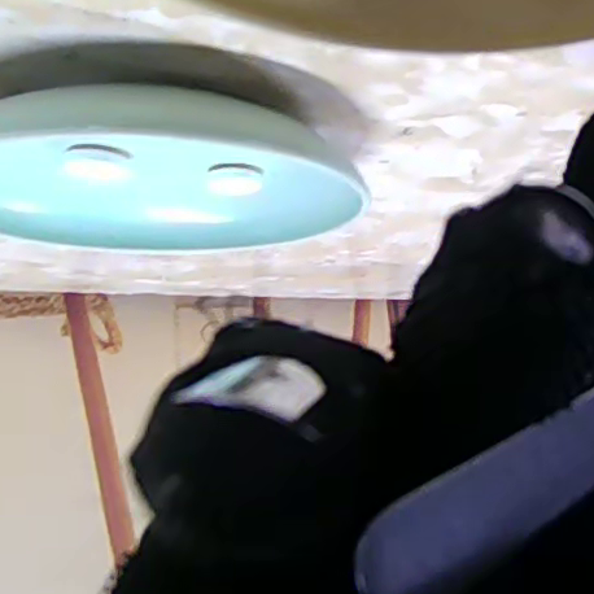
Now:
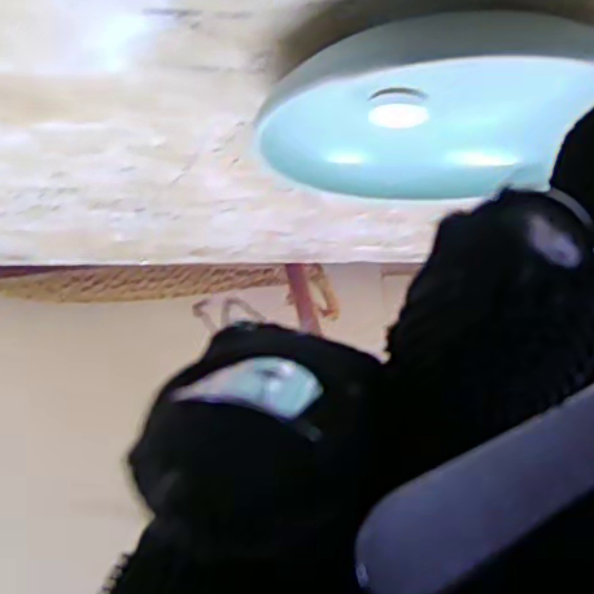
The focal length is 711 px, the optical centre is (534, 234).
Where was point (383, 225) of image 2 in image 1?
[153, 261]
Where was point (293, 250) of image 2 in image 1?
[65, 280]
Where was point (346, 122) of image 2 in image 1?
[30, 174]
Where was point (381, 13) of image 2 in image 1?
[48, 78]
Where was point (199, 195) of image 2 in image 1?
out of view
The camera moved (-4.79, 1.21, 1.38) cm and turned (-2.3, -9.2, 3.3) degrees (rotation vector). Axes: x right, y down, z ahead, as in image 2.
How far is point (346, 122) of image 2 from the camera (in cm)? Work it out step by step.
Match in image 1: (30, 174)
Lens distortion: small
Without the rotation = (30, 174) rotated by (2.3, 9.2, -3.3) degrees = (181, 175)
Parallax in x = 181 - 346 = -165 px
Pixels from centre = 181 - 534 = -353 px
Depth = (focal length * move right - pixels from centre * move ahead) / parallax = (711 * (-4.79) - (-353) * 1.38) / (-165) = (-3405.69 - (-487.14)) / (-165) = -2918.55 / (-165) = 17.7 cm
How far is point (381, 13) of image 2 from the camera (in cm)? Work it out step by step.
Match in image 1: (48, 78)
Lens distortion: small
Without the rotation = (48, 78) rotated by (2.3, 9.2, -3.3) degrees = (189, 86)
Parallax in x = 189 - 381 = -192 px
Pixels from centre = 189 - 534 = -345 px
Depth = (focal length * move right - pixels from centre * move ahead) / parallax = (711 * (-4.79) - (-345) * 1.38) / (-192) = (-3405.69 - (-476.1)) / (-192) = -2929.59 / (-192) = 15.3 cm
